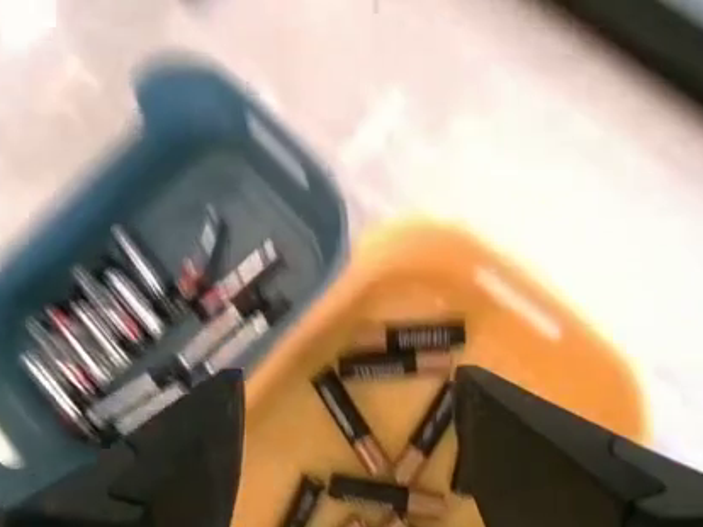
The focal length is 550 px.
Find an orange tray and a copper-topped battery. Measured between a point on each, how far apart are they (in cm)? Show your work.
Orange tray: pixel (423, 272), depth ≈ 20.0 cm
Copper-topped battery: pixel (328, 385), depth ≈ 21.6 cm
Difference across the image ≈ 5.5 cm
Depth difference = 21.6 − 20.0 = 1.6 cm
Total distance = √(difference across the image² + depth difference²) = √(5.5² + 1.6²) = 5.7 cm
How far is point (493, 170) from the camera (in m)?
0.23
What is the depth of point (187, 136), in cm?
22.5
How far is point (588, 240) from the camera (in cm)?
21.8
